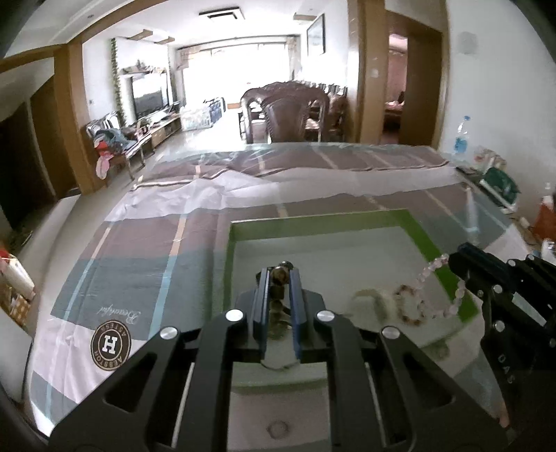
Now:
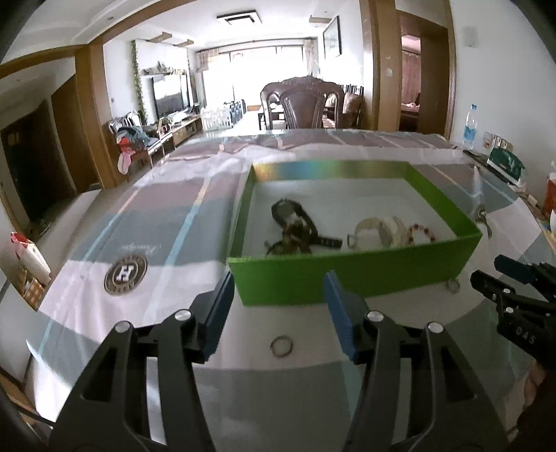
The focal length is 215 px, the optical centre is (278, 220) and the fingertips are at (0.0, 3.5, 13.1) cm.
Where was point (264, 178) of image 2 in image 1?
[246, 236]
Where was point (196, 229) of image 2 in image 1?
[174, 296]
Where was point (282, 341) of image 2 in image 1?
[278, 425]
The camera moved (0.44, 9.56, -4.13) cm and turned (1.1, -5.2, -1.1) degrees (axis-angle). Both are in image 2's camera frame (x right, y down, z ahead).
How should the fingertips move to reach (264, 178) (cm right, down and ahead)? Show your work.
Same point in image 1: (246, 236)
Lens distortion: small
With the camera's turn undone = (246, 236) rotated by (-1.1, 5.2, 1.1) degrees = (265, 240)
Parallax in y = 240 - 178 = 62 px
Pixels from centre = 240 - 220 = 20 px
Depth = (focal length · move down - pixels from centre · move ahead) / parallax = (215 · 9.56 - 20 · (-4.13)) / 62 = (2055.4 - (-82.6)) / 62 = 2138 / 62 = 34.5 cm
Right of the camera ≈ -2.3 cm
Down from the camera ≈ -6.9 cm
Offset = (right, down, depth) - fingertips = (-2.3, -6.9, 34.5) - (0.0, 3.5, 13.1) = (-2.3, -10.4, 21.4) cm
Would closing now pinch that exact spot? no
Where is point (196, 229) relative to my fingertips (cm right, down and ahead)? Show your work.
Same point in image 1: (174, 296)
Lens distortion: too large to triangulate
Depth ≈ 32.2 cm
Right of the camera ≈ -13.1 cm
Down from the camera ≈ 1.4 cm
Offset = (right, down, depth) - fingertips = (-13.1, 1.4, 32.2) - (0.0, 3.5, 13.1) = (-13.1, -2.1, 19.1) cm
Would closing now pinch that exact spot? no
